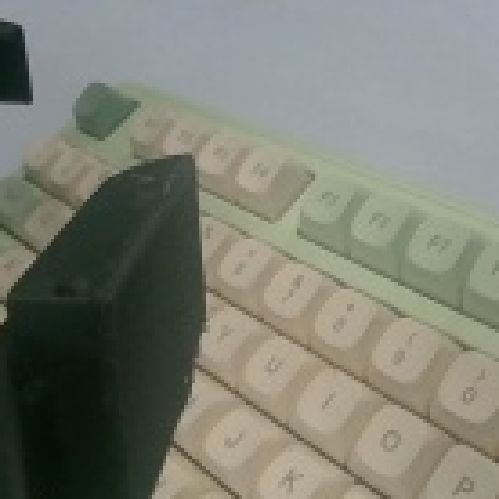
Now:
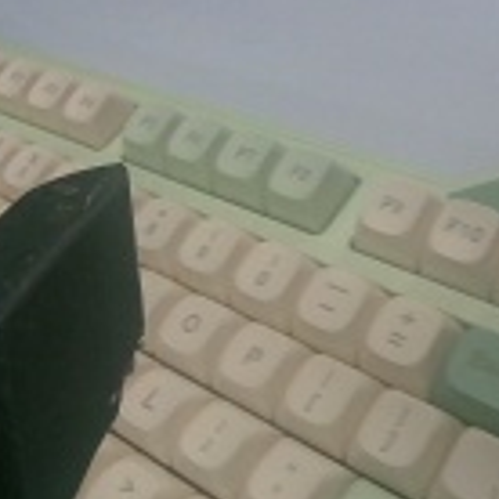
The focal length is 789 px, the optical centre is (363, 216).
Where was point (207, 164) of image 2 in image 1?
[393, 250]
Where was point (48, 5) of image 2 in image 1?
[200, 42]
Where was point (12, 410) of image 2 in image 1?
on the gripper
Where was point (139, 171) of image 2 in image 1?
[316, 249]
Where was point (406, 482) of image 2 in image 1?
out of view
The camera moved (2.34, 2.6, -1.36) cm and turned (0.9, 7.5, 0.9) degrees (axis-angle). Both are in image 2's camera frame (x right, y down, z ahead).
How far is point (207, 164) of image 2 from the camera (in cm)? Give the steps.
In image 1: (393, 250)
Lens distortion: small
With the camera's turn undone = (393, 250) rotated by (-0.9, -7.5, -0.9) degrees = (290, 263)
Shift in y = 263 - 164 = 99 px
Pixels from centre = 263 - 216 = 47 px
Depth = (focal length * move down - pixels from centre * move ahead) / shift = (789 * 2.6 - 47 * (-1.36)) / 99 = (2051.4 - (-63.92)) / 99 = 2115.32 / 99 = 21.4 cm
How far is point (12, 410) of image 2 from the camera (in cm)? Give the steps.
In image 1: it moves with the camera, so can't triangulate
Estimated depth: about 6.9 cm
